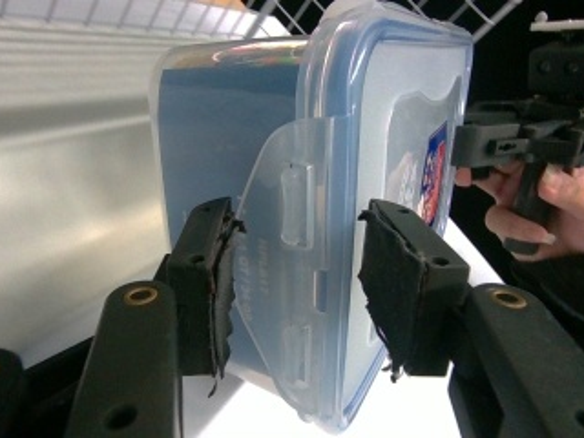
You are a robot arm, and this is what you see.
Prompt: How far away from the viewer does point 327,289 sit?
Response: 10.0 cm.

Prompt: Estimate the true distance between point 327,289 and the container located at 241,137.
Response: 4.5 cm.

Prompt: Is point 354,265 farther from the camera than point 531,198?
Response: No.

